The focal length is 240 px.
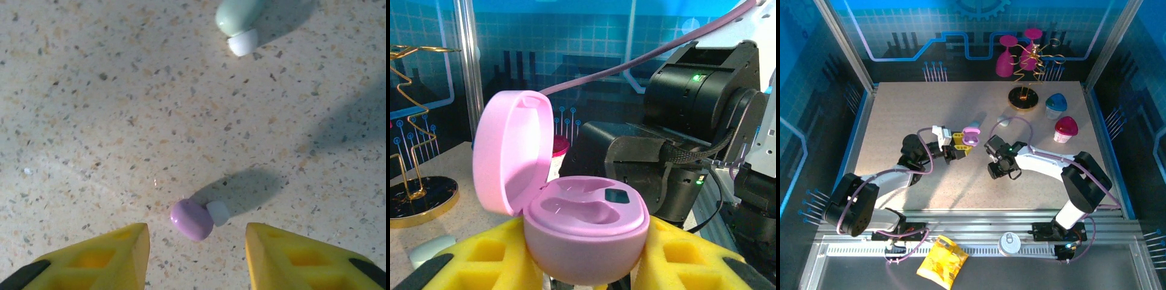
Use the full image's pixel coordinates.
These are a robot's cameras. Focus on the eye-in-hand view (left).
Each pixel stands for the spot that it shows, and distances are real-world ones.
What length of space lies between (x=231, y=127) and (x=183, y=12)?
0.055 m

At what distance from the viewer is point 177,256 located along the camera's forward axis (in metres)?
0.125

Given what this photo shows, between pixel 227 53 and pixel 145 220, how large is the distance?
0.091m

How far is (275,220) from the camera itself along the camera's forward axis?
0.119 meters

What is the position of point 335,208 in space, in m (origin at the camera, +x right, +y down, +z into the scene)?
(0.071, 0.031, 0.117)

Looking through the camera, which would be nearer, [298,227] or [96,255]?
[96,255]

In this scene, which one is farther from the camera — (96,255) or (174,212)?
(174,212)

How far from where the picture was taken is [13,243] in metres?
0.127

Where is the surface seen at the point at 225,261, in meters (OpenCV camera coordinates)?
(0.017, 0.060, 0.124)

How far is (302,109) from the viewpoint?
0.109 m

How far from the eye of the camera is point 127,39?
0.106 meters

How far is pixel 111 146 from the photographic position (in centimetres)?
11.5

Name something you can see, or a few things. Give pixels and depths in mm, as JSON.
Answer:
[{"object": "pale green-blue earbud", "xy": [240, 18], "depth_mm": 90}, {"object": "purple earbud", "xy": [193, 219], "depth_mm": 111}]

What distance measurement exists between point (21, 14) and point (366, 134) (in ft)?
0.550

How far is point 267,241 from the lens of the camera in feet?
0.242

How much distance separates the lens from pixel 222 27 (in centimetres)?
9.5

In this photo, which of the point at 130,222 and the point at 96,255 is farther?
the point at 130,222

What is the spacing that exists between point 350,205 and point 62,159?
145mm
